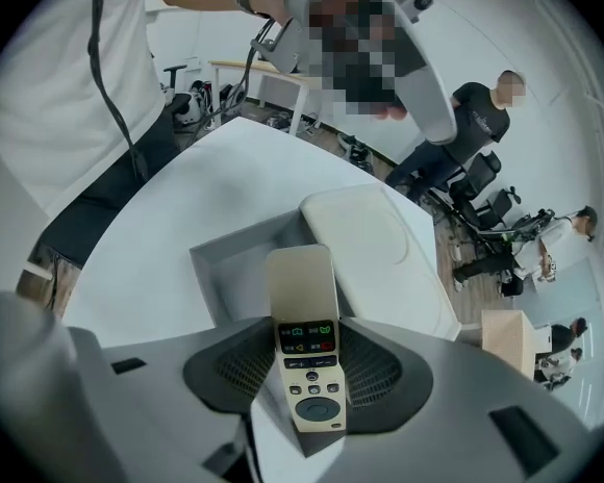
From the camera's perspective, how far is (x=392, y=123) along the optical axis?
1550 millimetres

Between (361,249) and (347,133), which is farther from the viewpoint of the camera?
(347,133)

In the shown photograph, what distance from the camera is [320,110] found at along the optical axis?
5.954 ft

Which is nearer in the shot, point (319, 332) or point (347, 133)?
point (319, 332)

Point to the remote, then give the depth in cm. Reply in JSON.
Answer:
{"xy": [306, 342], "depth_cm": 8.8}

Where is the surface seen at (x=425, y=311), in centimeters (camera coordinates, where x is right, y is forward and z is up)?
(15.4, 15.6, -8.8)

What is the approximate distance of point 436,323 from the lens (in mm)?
152

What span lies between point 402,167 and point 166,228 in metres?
1.783

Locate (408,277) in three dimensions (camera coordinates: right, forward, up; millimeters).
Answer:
(132, 170, -45)

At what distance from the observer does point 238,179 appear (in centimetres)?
25.5

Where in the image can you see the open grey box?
(226,274)

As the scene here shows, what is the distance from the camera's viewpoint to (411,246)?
189 millimetres

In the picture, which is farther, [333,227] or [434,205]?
[434,205]

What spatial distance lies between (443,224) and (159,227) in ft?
9.156

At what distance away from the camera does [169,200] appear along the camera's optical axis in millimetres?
212

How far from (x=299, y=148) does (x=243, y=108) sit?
98.68 inches

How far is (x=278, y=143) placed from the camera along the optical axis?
0.319 m

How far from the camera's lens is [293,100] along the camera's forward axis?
6.083ft

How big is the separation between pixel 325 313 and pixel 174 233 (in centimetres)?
23.1
